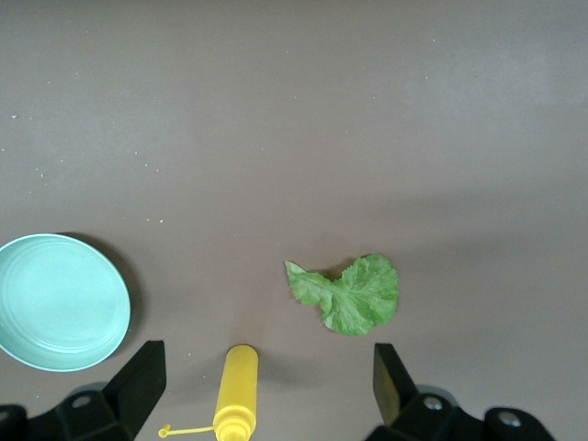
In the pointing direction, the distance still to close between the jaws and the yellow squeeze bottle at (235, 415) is 20.6 centimeters.
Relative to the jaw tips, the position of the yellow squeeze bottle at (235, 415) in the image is lower.
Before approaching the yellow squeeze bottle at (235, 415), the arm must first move 5.4 centimeters to the left and 17.9 centimeters down.
